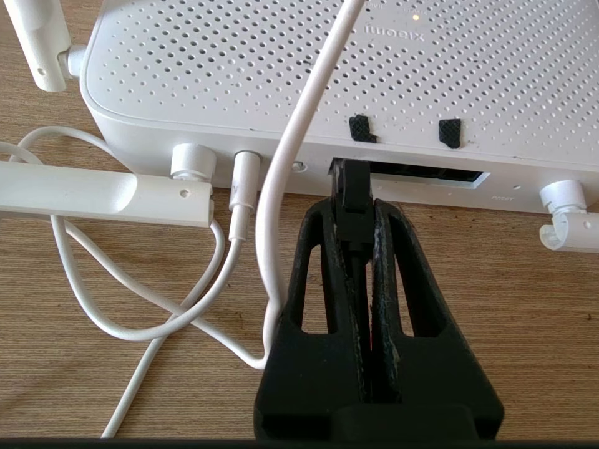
Prompt: Is it more than 3 cm from the camera to the surface at <337, 361>? Reply YES or NO.
Response: YES

Prompt: Give me the depth of the surface at <94, 314>. Use centimetres. Reply in plain English.
Response: The surface at <94, 314> appears at a camera distance of 12.8 cm.

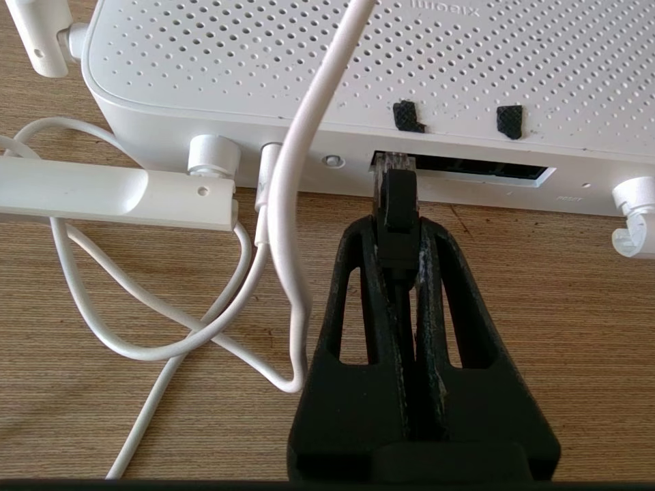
Prompt: Is it more than 6 cm from the camera to the router at <411, 67>? Reply YES or NO.
Response: YES

Prompt: Give me the depth of the surface at <554, 193>. Use centimetres. Reply in plain English.
Response: The surface at <554, 193> appears at a camera distance of 15.1 cm.

